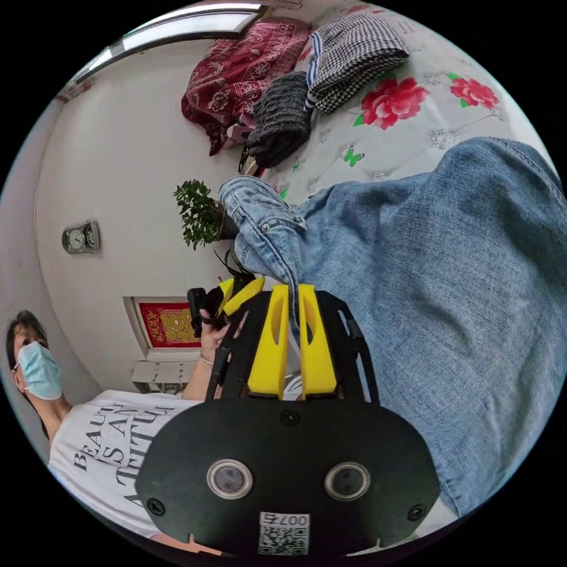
nearer the camera, the spot at pixel x=269, y=423 or the spot at pixel x=174, y=362 - The spot at pixel x=269, y=423
depth at the spot at pixel x=153, y=284 - 126.4 cm
camera depth of the spot at pixel x=192, y=160 - 92.1 cm
the spot at pixel x=228, y=230 z-depth - 87.0 cm
depth to the spot at pixel x=166, y=354 - 173.8 cm
